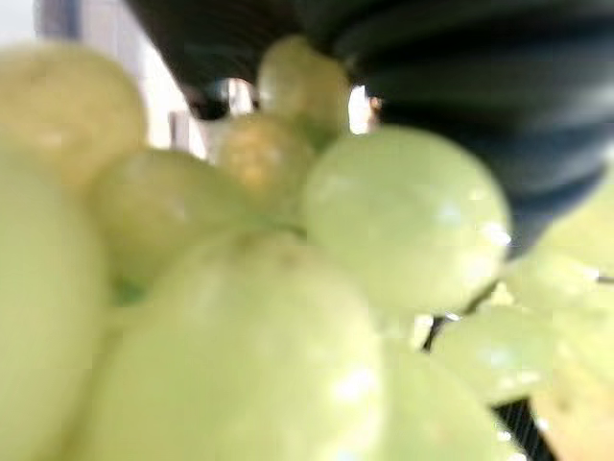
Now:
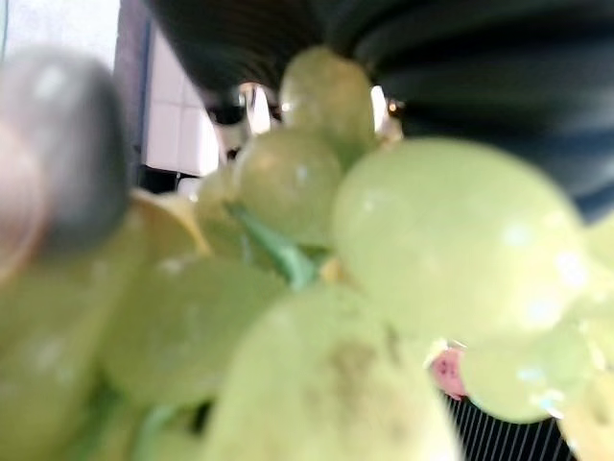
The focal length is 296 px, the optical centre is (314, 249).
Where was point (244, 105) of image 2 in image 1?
on the gripper
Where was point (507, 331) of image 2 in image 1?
moved
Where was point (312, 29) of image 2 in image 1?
on the gripper
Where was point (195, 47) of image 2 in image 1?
on the gripper
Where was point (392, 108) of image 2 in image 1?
on the gripper
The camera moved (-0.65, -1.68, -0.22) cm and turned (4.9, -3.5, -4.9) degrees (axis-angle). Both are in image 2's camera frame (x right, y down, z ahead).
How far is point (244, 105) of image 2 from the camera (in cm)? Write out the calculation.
In image 1: it moves with the camera, so can't triangulate
Depth ≈ 9.2 cm
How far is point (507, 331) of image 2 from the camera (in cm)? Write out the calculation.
In image 1: it moved, so can't triangulate
Depth ≈ 4.0 cm
